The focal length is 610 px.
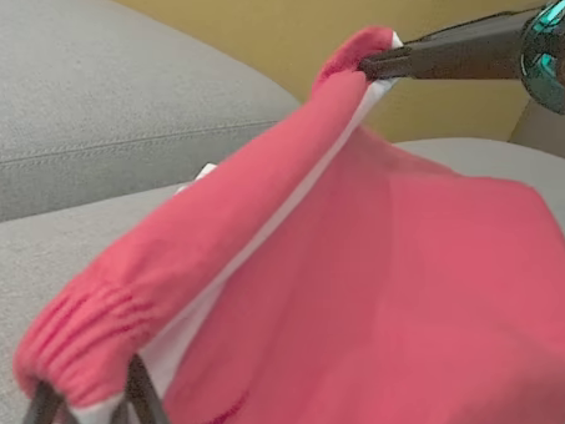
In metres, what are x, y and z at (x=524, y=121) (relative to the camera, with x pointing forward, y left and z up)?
(0.941, -0.301, 0.110)

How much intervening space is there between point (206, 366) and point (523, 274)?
0.159 meters

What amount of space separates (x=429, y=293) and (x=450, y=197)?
0.279 ft

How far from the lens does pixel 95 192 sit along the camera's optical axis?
0.496m

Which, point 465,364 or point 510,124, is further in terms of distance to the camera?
point 510,124

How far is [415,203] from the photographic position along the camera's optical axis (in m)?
0.306

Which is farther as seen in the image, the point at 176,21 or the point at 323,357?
the point at 176,21

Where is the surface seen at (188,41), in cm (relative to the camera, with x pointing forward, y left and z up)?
(77.9, 11.3, 20.5)

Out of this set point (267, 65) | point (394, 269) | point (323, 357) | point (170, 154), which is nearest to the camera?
point (323, 357)

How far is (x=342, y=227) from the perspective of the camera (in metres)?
0.263

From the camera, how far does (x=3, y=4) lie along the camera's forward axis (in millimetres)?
685

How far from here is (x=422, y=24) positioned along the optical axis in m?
0.711

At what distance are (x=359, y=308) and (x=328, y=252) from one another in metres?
0.030

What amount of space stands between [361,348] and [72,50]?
50.3 cm

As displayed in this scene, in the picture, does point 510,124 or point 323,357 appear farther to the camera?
point 510,124

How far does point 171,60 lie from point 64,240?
413mm

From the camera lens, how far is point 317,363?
18.7 cm

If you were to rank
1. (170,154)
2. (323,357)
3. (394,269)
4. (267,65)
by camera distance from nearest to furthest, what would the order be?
(323,357) < (394,269) < (170,154) < (267,65)

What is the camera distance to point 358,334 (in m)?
0.206

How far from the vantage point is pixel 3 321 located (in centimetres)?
21.6

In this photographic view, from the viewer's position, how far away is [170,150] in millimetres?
559

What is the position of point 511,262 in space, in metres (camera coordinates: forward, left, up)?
(0.280, -0.089, -0.022)
